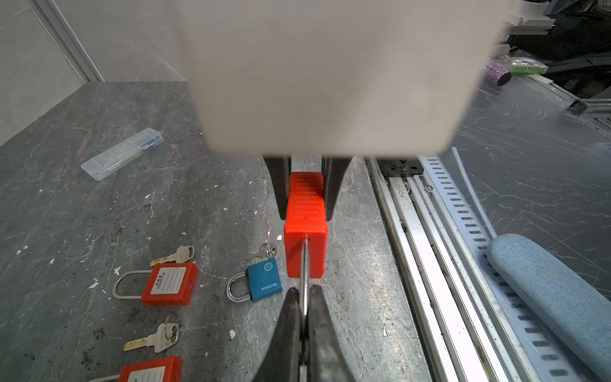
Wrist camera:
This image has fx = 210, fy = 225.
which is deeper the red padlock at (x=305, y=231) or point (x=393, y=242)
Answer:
point (x=393, y=242)
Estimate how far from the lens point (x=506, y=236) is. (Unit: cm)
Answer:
26.6 cm
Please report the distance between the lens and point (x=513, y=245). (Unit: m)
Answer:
0.255 m
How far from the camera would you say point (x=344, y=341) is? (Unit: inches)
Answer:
8.7 in
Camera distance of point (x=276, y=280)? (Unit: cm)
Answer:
24.7 cm
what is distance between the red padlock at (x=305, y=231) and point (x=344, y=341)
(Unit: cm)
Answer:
18.8 cm
